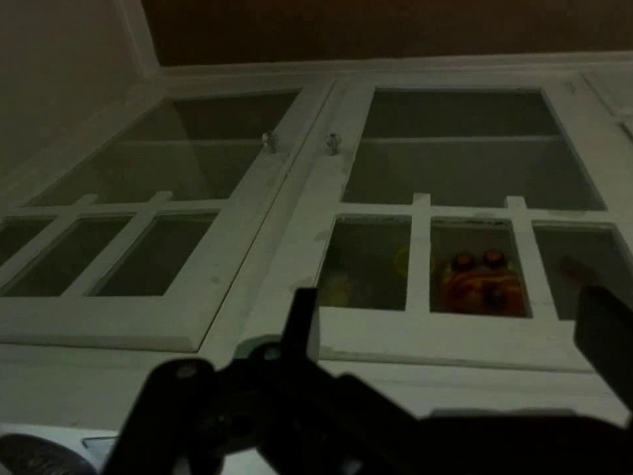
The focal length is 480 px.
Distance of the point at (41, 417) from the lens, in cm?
43.0 centimeters
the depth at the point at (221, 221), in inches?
26.7 inches
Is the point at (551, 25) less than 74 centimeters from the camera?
no
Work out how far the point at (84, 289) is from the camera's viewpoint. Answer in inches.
23.5 inches
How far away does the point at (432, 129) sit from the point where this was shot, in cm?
93.8 centimeters
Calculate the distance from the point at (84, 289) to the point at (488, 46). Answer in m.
1.043 meters
